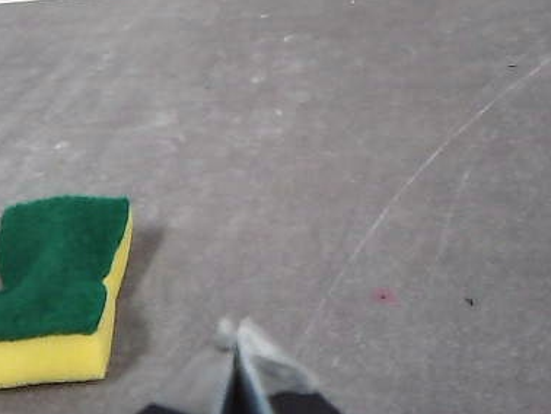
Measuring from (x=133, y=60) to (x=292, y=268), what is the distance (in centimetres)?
34.1

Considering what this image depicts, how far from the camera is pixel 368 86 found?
0.487 m

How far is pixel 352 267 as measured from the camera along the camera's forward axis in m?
0.323

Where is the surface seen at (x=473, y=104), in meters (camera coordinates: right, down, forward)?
(0.131, -0.068, 0.446)

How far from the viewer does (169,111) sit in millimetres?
493

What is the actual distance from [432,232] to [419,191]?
37mm

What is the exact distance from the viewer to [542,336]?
0.276 m

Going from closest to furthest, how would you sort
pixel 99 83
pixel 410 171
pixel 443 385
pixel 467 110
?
pixel 443 385
pixel 410 171
pixel 467 110
pixel 99 83

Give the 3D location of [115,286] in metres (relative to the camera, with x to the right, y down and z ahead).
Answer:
(-0.078, 0.039, 0.318)

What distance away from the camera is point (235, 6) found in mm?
683

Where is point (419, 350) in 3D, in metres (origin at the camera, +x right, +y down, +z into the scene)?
(0.059, 0.059, 0.275)

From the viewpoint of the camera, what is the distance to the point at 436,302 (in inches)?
11.69

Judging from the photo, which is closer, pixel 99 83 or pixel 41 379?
pixel 41 379

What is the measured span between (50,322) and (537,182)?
0.851 ft

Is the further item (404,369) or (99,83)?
(99,83)

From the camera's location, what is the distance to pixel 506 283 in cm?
30.2

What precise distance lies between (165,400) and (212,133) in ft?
1.213

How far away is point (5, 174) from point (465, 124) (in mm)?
307

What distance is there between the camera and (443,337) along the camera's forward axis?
0.280 m

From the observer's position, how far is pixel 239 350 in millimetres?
116

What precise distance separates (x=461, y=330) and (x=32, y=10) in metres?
0.665

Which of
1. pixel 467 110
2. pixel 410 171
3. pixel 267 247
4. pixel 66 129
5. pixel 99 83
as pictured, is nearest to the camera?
pixel 267 247
